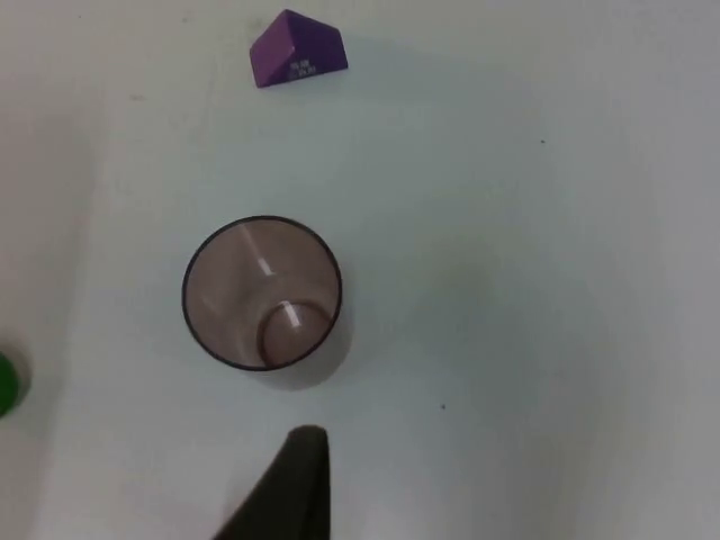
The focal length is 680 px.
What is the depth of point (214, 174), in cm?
42.2
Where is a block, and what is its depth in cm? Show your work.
Pixel: (298, 47)
Opposite edges: (249, 54), (339, 34)
Size in pixels = √((339 − 249)² + (54 − 34)²) = 92 px
True size ≈ 5.9 cm
Distance = focal length × true size ÷ size in pixels = 680 × 5.9 ÷ 92 = 43.6 cm
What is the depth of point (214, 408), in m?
0.381
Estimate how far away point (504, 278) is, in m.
0.394
